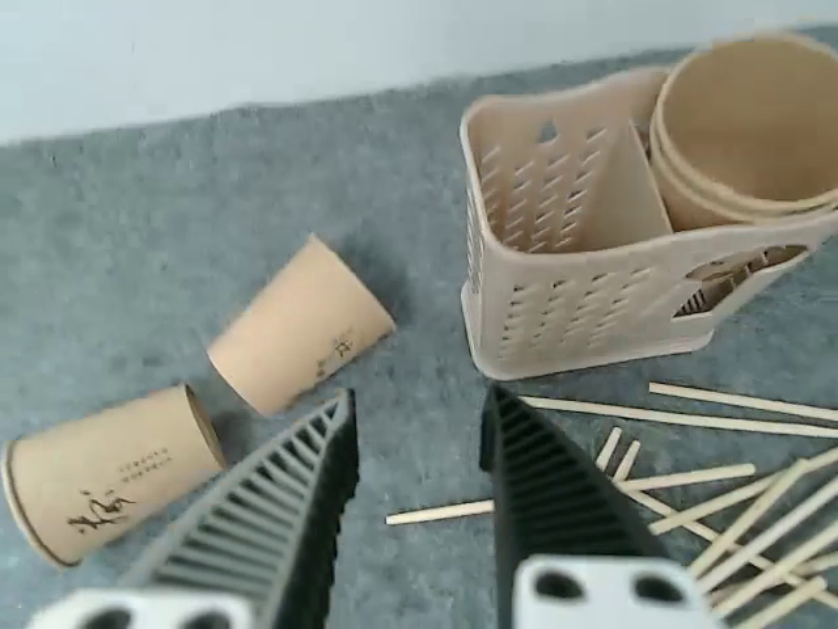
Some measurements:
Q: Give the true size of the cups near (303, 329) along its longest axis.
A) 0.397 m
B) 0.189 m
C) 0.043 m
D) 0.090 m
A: D) 0.090 m
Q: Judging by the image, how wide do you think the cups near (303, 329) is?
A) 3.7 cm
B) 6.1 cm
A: B) 6.1 cm
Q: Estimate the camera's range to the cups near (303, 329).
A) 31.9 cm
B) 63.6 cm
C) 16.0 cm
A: A) 31.9 cm
